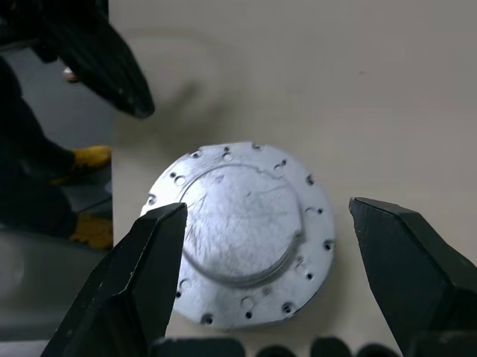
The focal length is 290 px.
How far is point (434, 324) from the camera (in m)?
0.063
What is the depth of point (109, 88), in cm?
15.2
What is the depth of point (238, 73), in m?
0.236
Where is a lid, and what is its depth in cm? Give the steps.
Pixel: (242, 234)
Endpoints: (213, 144), (275, 321)
Size in pixels = sqrt((275 - 213)^2 + (321 - 144)^2) = 188 px
Physical size ≈ 9.0 cm
Depth = focal length * physical size / size in pixels = 290 * 9.0 / 188 = 13.9 cm
